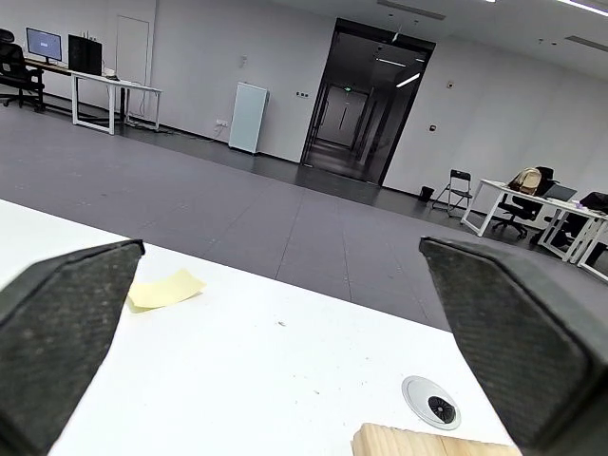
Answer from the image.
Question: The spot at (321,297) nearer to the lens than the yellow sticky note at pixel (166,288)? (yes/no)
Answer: no

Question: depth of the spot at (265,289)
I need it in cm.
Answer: 42.0 cm

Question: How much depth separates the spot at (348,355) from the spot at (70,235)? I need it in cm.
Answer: 7.3 cm

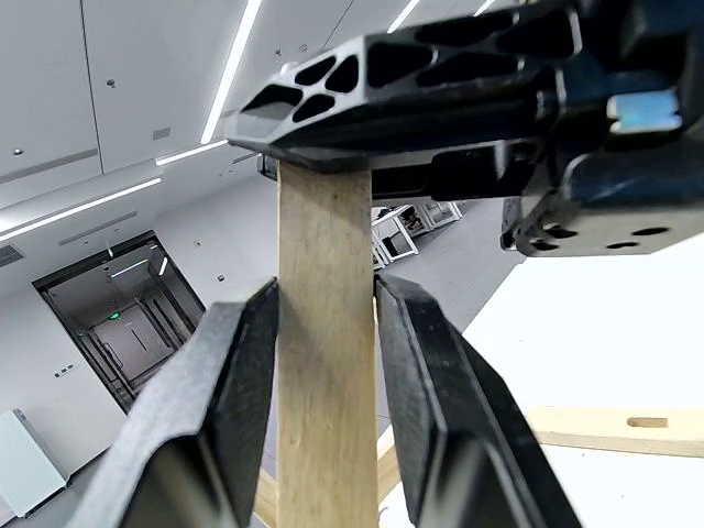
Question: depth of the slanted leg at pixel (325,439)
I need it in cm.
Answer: 9.3 cm

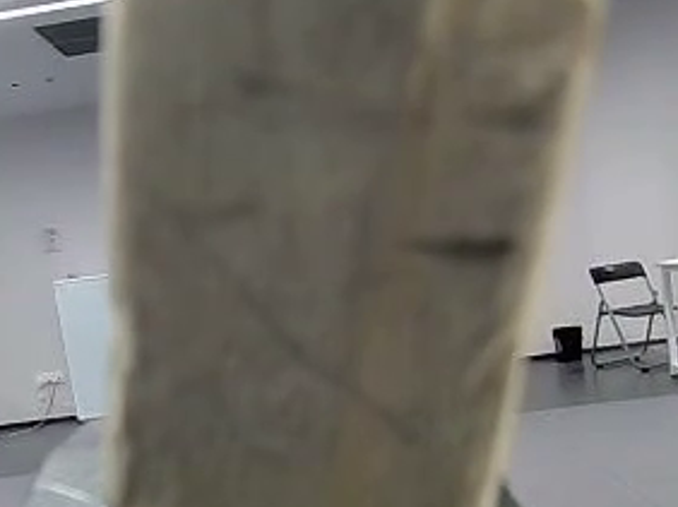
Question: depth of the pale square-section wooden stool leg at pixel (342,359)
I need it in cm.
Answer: 5.6 cm

